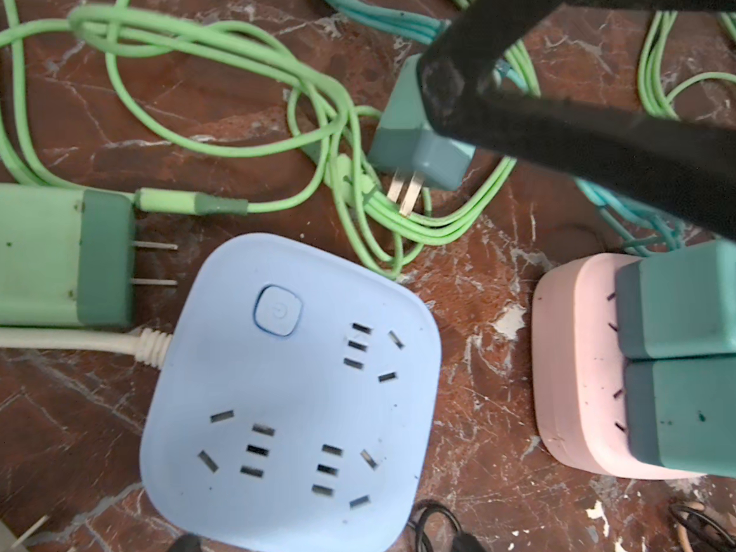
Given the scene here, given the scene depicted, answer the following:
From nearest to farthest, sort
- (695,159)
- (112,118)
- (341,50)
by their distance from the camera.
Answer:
(695,159) < (112,118) < (341,50)

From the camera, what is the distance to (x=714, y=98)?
335 millimetres

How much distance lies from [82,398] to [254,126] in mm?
125

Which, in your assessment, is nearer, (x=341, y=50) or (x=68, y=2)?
(x=68, y=2)

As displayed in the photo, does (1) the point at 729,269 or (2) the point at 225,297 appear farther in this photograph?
(1) the point at 729,269

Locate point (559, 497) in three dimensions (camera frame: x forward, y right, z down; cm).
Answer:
(21.4, 9.4, 10.4)

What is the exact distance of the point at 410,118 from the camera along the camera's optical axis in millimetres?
176

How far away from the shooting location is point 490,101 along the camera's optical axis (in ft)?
0.283

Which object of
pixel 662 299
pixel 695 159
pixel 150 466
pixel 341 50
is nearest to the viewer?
pixel 695 159

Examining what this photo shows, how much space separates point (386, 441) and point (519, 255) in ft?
0.420

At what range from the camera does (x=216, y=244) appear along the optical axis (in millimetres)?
173

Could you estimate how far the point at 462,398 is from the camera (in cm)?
20.4

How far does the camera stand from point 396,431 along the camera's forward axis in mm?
155

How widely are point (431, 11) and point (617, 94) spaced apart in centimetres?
13.2

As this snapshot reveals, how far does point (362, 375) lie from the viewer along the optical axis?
154 mm

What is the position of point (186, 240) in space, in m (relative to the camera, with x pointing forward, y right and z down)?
(0.169, -0.074, -0.013)

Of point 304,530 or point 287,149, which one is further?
point 287,149

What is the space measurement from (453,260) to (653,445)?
0.111 m

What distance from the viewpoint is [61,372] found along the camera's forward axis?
141mm

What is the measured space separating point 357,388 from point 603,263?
13.7 centimetres

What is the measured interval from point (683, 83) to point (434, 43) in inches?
12.16

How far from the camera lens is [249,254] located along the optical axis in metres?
0.148

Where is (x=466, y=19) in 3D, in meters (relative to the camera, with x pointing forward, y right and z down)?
(0.081, 0.017, -0.042)
